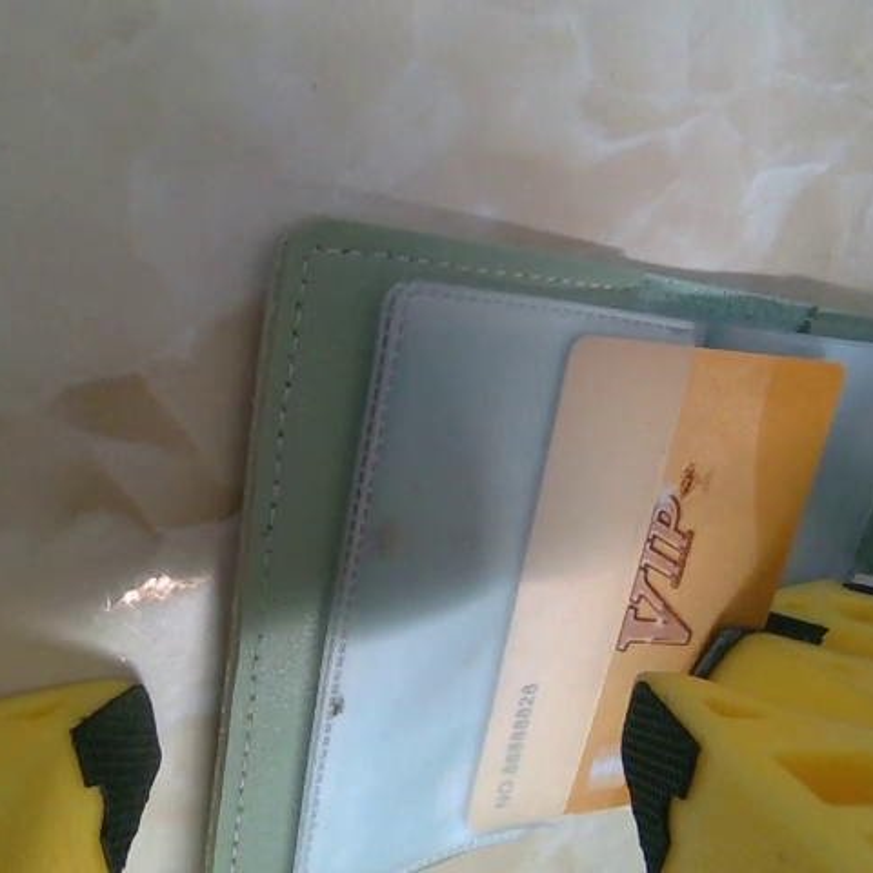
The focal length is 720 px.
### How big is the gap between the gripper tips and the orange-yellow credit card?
approx 2.3 inches

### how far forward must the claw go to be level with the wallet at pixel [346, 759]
About 0.2 inches along the axis.

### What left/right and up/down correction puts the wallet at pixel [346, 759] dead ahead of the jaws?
0.2 inches to the left and 0.7 inches down should do it.

